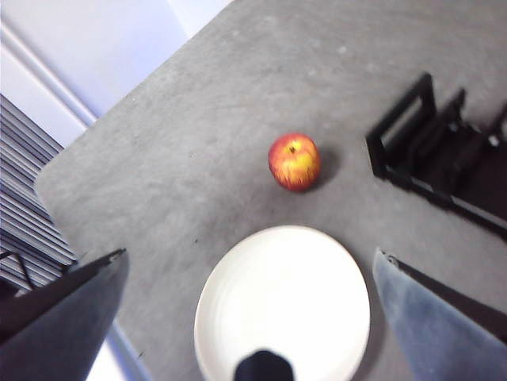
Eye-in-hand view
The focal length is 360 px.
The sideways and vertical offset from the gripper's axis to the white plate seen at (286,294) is 3.2 centimeters to the right and 19.9 centimeters down.
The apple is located 34.1 centimeters from the end effector's fingertips.
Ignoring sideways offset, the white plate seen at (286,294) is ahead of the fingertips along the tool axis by 23.8 centimeters.
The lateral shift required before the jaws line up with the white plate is 3.2 centimeters to the right.
